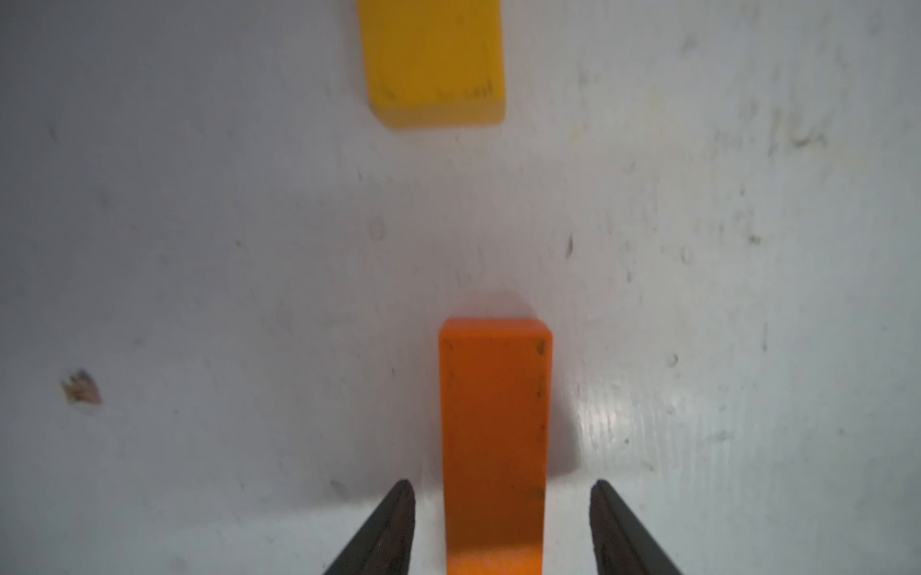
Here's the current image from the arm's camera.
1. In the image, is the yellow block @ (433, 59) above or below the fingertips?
above
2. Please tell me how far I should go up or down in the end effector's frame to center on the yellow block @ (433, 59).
10.0 cm up
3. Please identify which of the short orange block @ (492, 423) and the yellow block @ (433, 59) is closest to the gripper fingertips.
the short orange block
